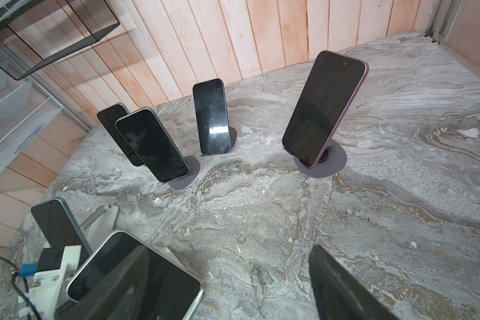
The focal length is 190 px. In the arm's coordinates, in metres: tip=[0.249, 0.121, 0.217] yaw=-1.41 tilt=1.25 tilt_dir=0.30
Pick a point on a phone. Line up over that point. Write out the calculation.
Phone: at (134, 281)
Where the gripper would land: (287, 303)
Offset right in the image: about -0.032 m
Offset up in the image: about -0.012 m (as if seen from straight overhead; perspective puts the point's pixel above the landing spot)
Image right, in the arm's axes = (cos(yaw), sin(yaw)) = (cos(-1.41), sin(-1.41)) = (0.160, -0.987)
Image up, in the arm's axes = (-sin(yaw), cos(yaw)) = (0.987, 0.160)
Move = offset right * image right + offset up * image up = -0.032 * (0.160, -0.987) + (-0.012) * (0.987, 0.160) = (-0.017, 0.030) m
Target = tip + move = (0.249, 0.121) + (-0.017, 0.030) = (0.232, 0.151) m
Length of the move = sqrt((-0.017)^2 + 0.030^2) = 0.034 m
Lined up already (within 0.02 m)? 0.034 >= 0.02, so no
